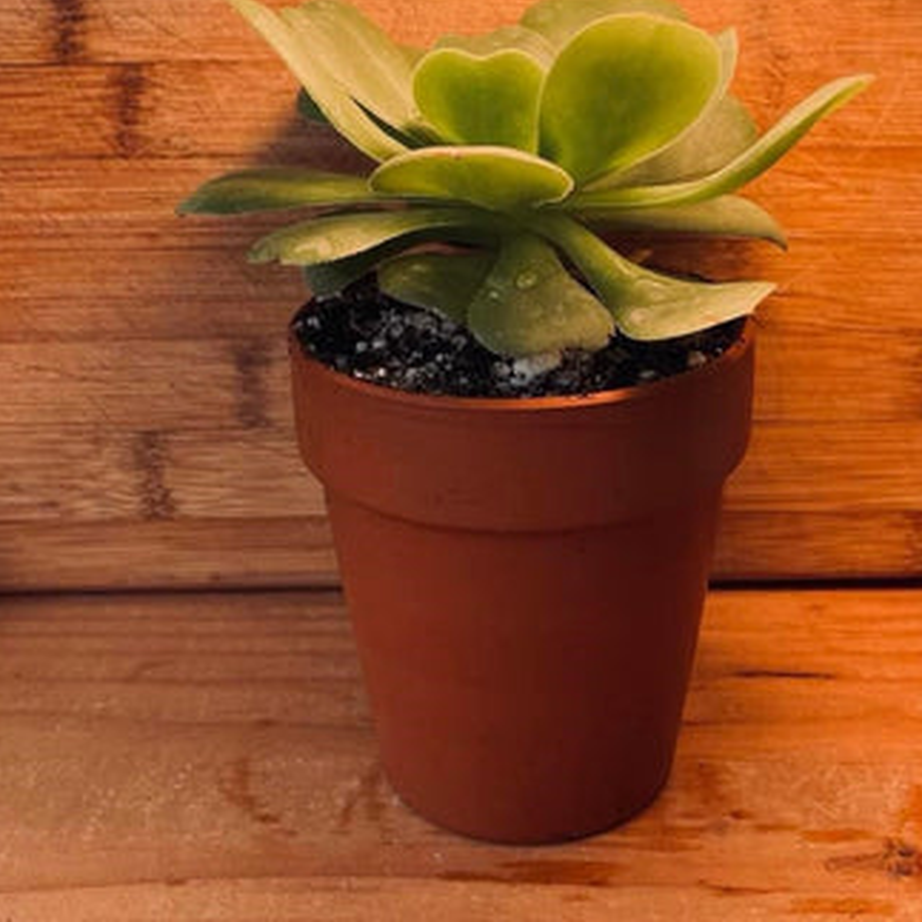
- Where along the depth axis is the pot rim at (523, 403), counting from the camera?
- Roughly 48.3 centimeters.
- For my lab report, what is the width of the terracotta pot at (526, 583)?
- Just about 9.1 centimeters.
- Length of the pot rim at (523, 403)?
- 9.0 centimeters, roughly.
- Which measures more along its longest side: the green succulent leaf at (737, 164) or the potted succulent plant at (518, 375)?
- The bigger one is the potted succulent plant.
